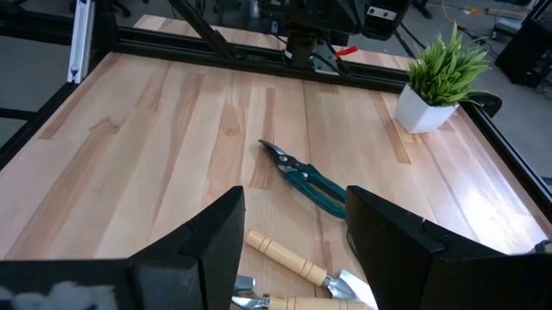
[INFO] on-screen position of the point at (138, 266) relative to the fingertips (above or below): below
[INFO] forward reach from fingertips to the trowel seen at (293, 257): 0.138 m
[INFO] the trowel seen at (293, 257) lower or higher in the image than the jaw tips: lower
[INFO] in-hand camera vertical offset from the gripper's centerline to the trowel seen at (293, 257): down: 0.148 m
